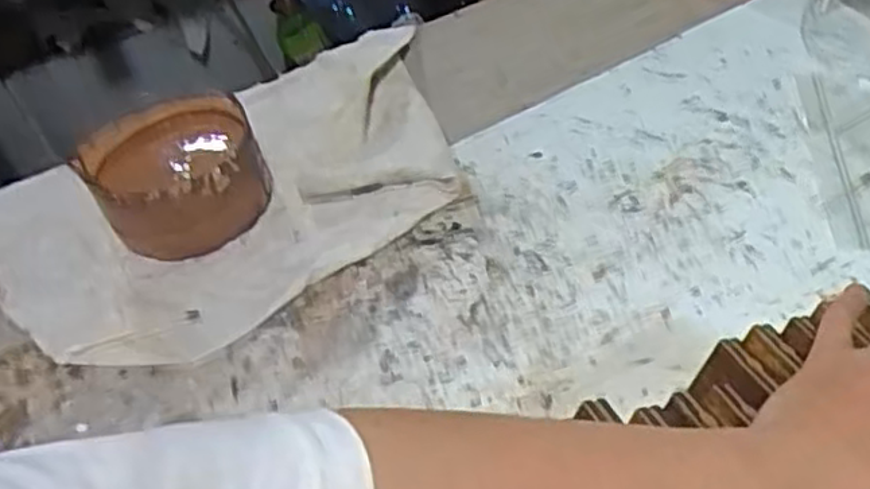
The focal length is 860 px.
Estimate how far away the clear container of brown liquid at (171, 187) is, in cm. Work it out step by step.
Edge pixels: (101, 212), (259, 146)
Actual size ≈ 11.2 cm
Size in the image = √((259 − 101)² + (212 − 146)²) = 171 px
Distance = focal length × actual size ÷ size in the image = 860 × 11.2 ÷ 171 = 56.3 cm
